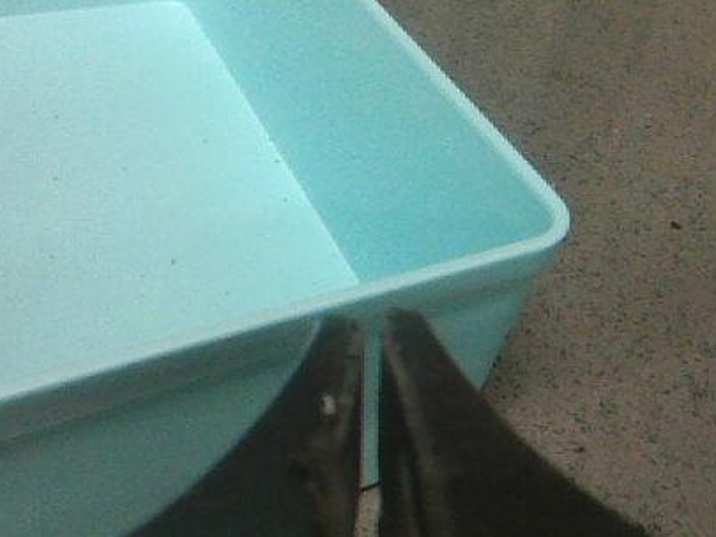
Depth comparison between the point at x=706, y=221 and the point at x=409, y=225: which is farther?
The point at x=706, y=221.
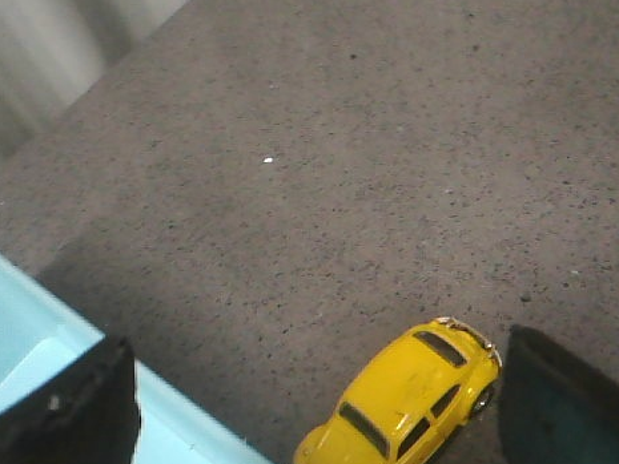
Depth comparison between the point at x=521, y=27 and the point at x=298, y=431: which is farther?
The point at x=521, y=27.
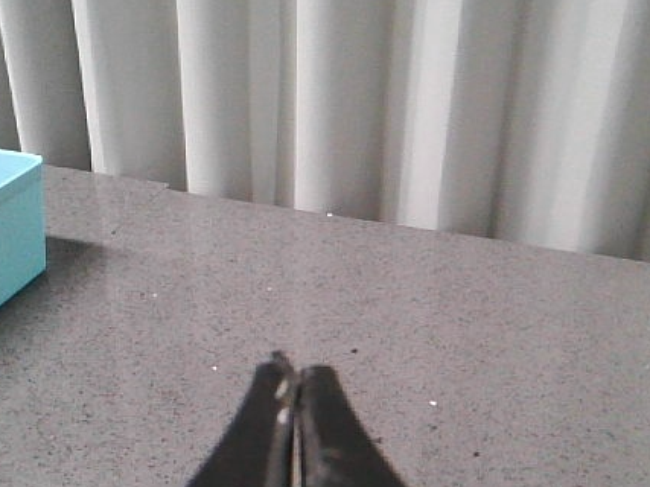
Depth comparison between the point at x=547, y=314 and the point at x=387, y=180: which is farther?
The point at x=387, y=180.
